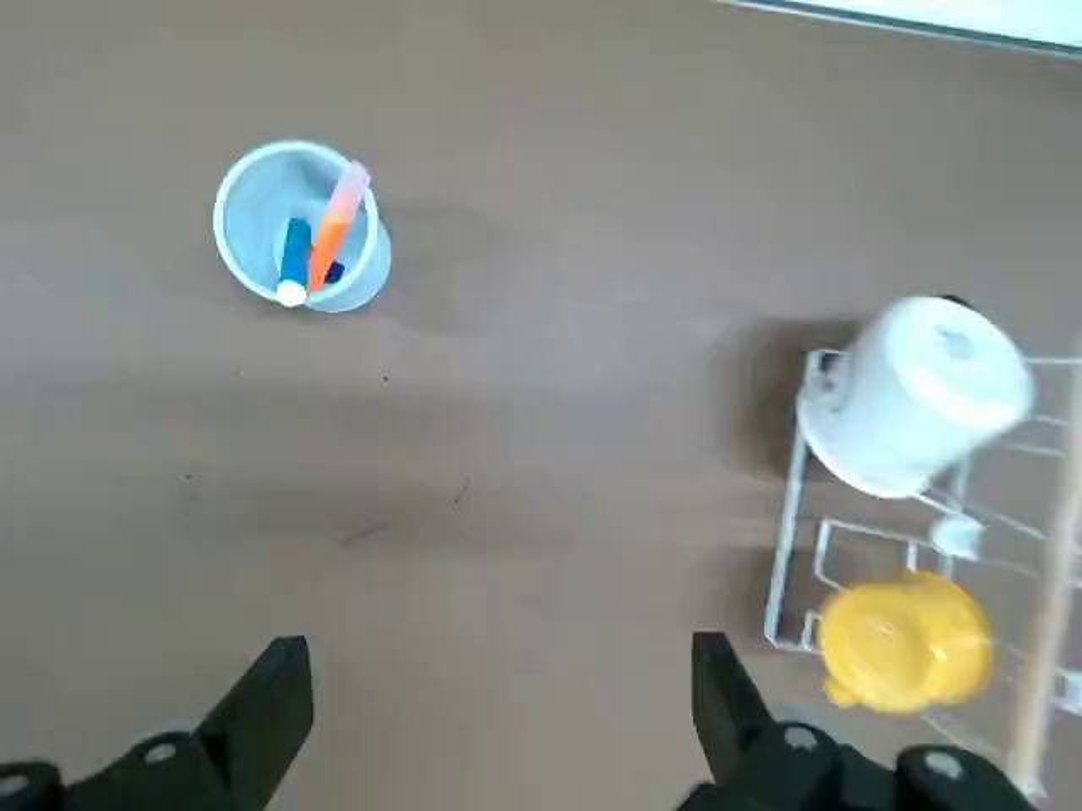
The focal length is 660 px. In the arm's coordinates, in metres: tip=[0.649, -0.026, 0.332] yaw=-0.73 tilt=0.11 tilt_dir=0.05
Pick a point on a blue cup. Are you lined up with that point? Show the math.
Blue cup: at (283, 181)
Spot straight below the gripper: (499, 465)
Offset right in the picture ≈ -0.129 m
Offset up in the picture ≈ 0.184 m
Picture right, in the arm's axes = (cos(yaw), sin(yaw)) = (cos(-0.73), sin(-0.73)) = (0.745, -0.667)
Picture up, in the arm's axes = (-sin(yaw), cos(yaw)) = (0.667, 0.745)
Move = offset right × picture right + offset up × picture up = -0.129 × (0.745, -0.667) + 0.184 × (0.667, 0.745) = (0.027, 0.223) m
Target = tip + move = (0.649, -0.026) + (0.027, 0.223) = (0.676, 0.197) m
Distance to move = √(0.027² + 0.223²) = 0.225 m
Lined up (within 0.02 m)? 0.225 ≥ 0.02, so no
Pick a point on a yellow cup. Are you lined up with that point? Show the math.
Yellow cup: at (907, 646)
Spot straight below the gripper: (499, 465)
Offset right in the picture ≈ 0.213 m
Offset up in the picture ≈ -0.081 m
Picture right, in the arm's axes = (cos(yaw), sin(yaw)) = (cos(-0.73), sin(-0.73)) = (0.745, -0.667)
Picture up, in the arm's axes = (-sin(yaw), cos(yaw)) = (0.667, 0.745)
Move = offset right × picture right + offset up × picture up = 0.213 × (0.745, -0.667) + (-0.081) × (0.667, 0.745) = (0.105, -0.202) m
Target = tip + move = (0.649, -0.026) + (0.105, -0.202) = (0.754, -0.228) m
Distance to move = √(0.105² + (-0.202)²) = 0.228 m
Lined up (within 0.02 m)? 0.228 ≥ 0.02, so no
